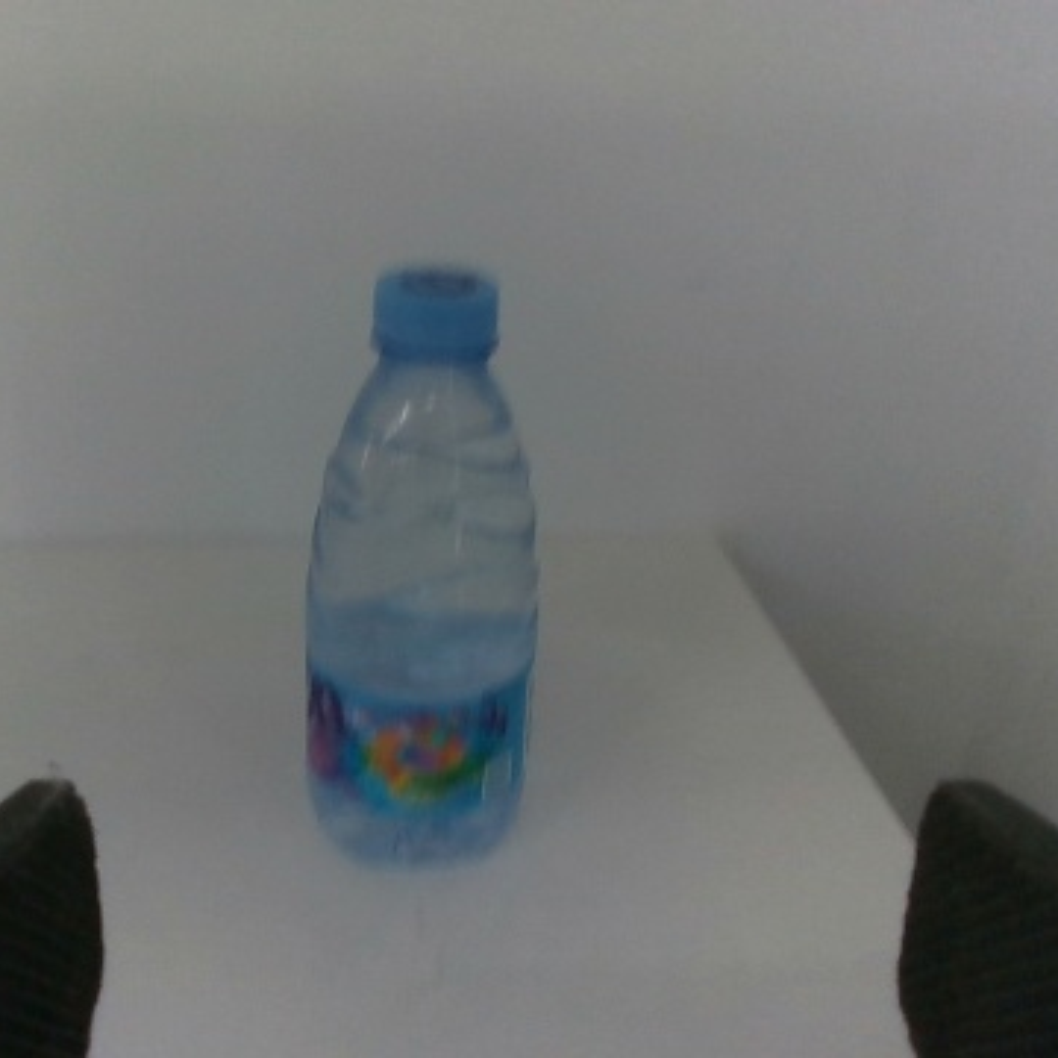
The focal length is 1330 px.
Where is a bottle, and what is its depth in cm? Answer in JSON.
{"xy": [421, 571], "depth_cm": 34.8}
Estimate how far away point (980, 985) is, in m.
0.104
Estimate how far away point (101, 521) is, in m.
0.566
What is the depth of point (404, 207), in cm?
51.8
